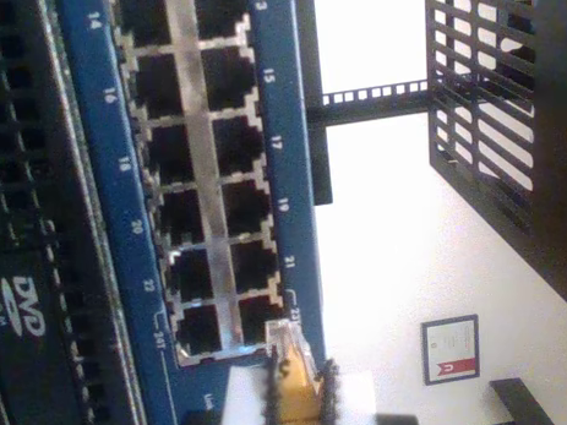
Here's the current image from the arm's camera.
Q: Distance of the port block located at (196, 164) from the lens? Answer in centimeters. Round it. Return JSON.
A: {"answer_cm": 16}
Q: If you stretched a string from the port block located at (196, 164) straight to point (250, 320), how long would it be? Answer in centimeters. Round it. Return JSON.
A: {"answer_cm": 4}
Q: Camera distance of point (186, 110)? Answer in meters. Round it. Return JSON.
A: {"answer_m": 0.15}
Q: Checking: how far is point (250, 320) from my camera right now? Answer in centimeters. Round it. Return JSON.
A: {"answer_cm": 17}
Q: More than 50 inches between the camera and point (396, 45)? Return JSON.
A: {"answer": true}
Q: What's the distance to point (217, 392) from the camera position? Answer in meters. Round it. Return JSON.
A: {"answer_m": 0.18}
